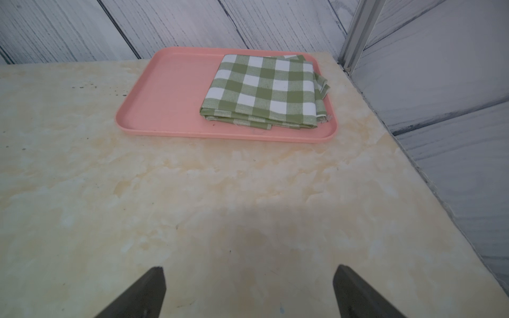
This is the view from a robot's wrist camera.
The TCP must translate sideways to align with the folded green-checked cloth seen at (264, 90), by 0.018 metres to the right.
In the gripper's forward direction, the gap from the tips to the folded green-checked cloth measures 0.218 metres.
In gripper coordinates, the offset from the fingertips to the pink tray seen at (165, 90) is 0.135 metres to the left, 0.062 metres up and 0.232 metres forward.
